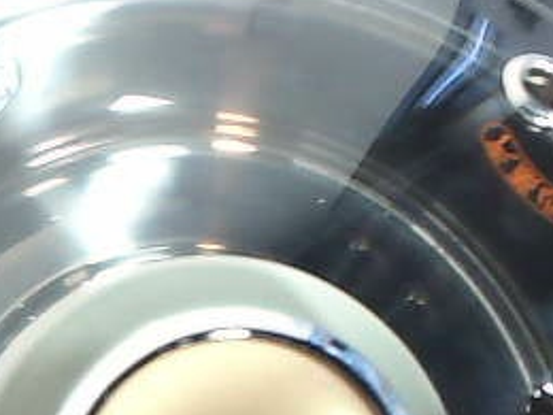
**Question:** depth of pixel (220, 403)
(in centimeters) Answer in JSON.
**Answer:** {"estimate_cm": 11.3}

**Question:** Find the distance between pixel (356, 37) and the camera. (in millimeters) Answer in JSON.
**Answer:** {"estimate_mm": 195}

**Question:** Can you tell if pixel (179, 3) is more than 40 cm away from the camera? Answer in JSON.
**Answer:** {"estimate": false}

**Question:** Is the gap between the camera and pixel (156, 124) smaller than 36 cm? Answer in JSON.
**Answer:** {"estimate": true}

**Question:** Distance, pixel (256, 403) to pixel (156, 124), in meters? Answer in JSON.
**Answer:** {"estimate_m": 0.094}

